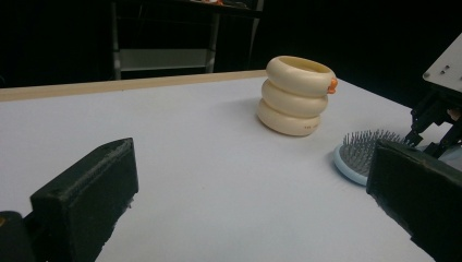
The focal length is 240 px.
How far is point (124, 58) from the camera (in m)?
1.56
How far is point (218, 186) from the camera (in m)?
0.25
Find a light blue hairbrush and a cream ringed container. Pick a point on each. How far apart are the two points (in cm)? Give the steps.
Light blue hairbrush: at (362, 153), depth ≈ 31.1 cm
Cream ringed container: at (296, 95), depth ≈ 32.8 cm
Offset in the image plane ≈ 11.4 cm
Depth offset = 32.8 − 31.1 = 1.7 cm
Straight-line distance = √(offset in the image plane² + depth offset²) = √(11.4² + 1.7²) = 11.5 cm
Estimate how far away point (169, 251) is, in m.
0.18
